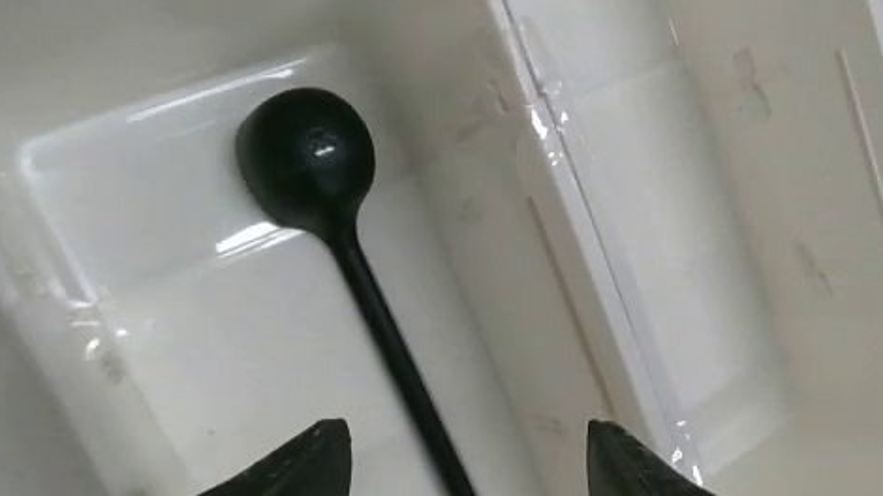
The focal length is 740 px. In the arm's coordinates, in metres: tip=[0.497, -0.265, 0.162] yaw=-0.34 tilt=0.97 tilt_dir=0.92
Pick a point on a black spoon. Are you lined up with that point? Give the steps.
Black spoon: pixel (305, 147)
Where the gripper would land if it went straight down: (329, 404)
Offset right in the image ≈ -0.014 m
Offset up in the image ≈ 0.084 m
Image right, in the arm's axes = (cos(yaw), sin(yaw)) = (cos(-0.34), sin(-0.34)) = (0.943, -0.333)
Image up, in the arm's axes = (-sin(yaw), cos(yaw)) = (0.333, 0.943)
Move = offset right * image right + offset up * image up = -0.014 * (0.943, -0.333) + 0.084 * (0.333, 0.943) = (0.015, 0.084) m
New position = tip + move = (0.497, -0.265) + (0.015, 0.084) = (0.512, -0.181) m
Length of the move = sqrt(0.015^2 + 0.084^2) = 0.085 m
Lined up (within 0.02 m)? 0.085 >= 0.02, so no
